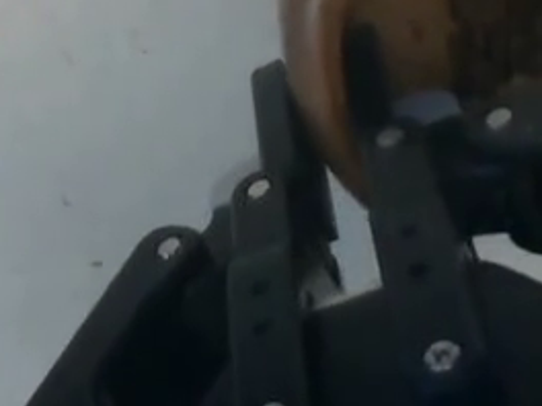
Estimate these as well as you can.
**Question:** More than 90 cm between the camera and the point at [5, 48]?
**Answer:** No

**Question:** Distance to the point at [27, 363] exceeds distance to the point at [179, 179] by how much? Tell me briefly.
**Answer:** Something like 8.6 cm.

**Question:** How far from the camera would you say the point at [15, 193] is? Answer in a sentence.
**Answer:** That's 49.1 cm.

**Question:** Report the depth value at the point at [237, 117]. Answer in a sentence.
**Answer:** That's 44.9 cm.

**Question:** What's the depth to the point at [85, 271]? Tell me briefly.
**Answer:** About 51.3 cm.

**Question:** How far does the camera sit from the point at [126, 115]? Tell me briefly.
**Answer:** Maybe 45.6 cm.

